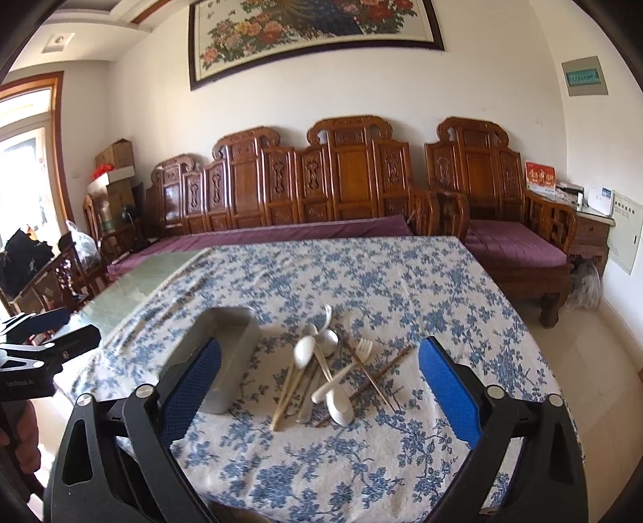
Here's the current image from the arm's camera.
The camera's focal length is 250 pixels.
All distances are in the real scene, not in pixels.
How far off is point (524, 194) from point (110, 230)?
approximately 3039 mm

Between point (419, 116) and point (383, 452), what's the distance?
approximately 1626 mm

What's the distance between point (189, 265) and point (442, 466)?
approximately 923 mm

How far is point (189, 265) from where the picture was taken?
approximately 824 mm

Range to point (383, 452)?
approximately 233 mm

